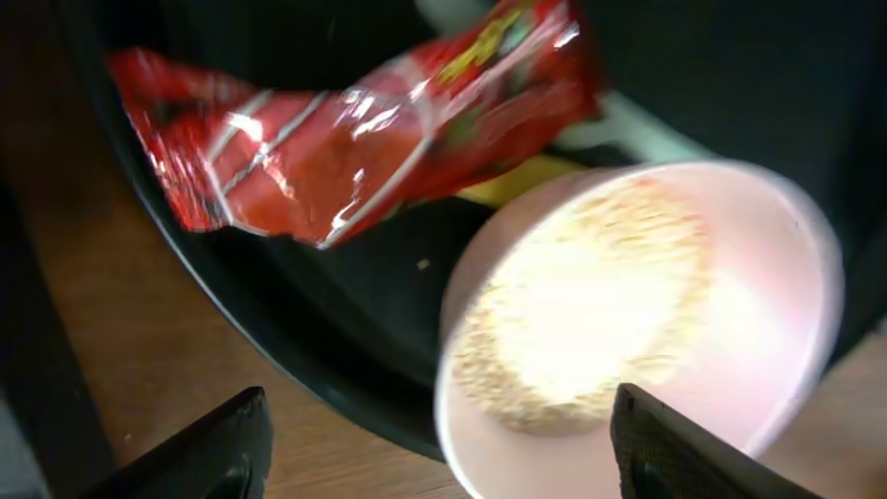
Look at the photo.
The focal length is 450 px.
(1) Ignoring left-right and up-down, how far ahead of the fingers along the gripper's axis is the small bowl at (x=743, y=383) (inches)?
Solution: 2 in
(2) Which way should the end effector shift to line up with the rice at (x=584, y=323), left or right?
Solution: right
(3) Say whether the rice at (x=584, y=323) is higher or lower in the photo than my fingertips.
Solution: higher
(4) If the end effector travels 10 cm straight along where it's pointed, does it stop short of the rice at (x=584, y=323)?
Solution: no
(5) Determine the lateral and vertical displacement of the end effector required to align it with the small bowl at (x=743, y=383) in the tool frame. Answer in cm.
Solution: 10 cm to the right and 4 cm down
